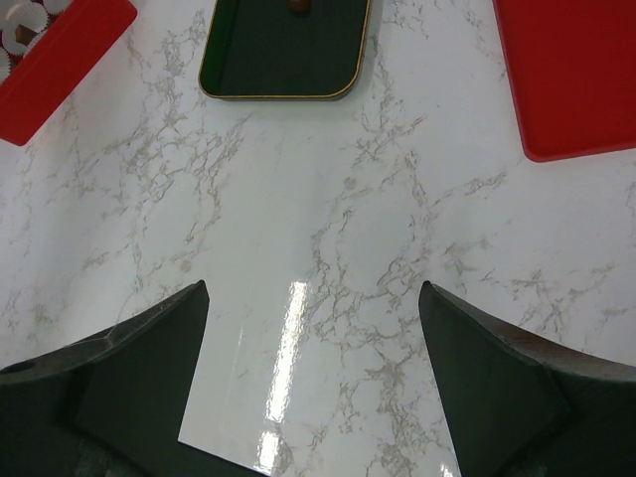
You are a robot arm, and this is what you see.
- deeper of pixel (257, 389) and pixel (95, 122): pixel (95, 122)
